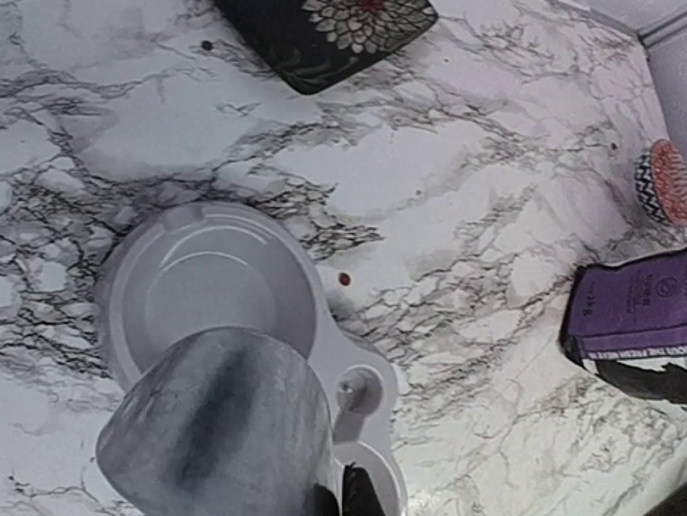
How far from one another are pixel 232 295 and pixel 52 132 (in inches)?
7.10

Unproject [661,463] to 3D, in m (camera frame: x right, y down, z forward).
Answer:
(0.434, 0.283, 0.526)

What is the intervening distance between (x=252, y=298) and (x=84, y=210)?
136mm

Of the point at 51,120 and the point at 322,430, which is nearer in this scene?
the point at 322,430

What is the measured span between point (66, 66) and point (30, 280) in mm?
165

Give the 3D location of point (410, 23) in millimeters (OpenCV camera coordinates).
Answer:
(65, -222, 423)

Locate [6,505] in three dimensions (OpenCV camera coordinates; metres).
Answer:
(-0.231, 0.175, 0.251)

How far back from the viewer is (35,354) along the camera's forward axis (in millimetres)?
279

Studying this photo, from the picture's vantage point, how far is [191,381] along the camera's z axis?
9.7cm

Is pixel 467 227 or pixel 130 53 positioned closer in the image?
pixel 130 53

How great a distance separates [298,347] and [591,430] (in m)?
0.367

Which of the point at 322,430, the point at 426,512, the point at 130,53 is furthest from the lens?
the point at 426,512

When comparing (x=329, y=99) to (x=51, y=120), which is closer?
(x=51, y=120)

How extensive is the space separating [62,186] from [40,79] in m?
0.089

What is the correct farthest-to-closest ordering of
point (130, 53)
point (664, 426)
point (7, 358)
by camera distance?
point (664, 426), point (130, 53), point (7, 358)

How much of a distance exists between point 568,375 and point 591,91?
367 mm

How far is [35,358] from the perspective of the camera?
27.8 cm

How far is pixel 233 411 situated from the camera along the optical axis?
9.0 centimetres

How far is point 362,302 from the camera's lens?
15.00 inches

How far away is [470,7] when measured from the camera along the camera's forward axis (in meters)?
0.490

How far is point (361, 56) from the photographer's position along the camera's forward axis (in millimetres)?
395

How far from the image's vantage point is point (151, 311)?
0.309 m

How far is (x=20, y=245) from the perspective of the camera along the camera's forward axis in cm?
28.4
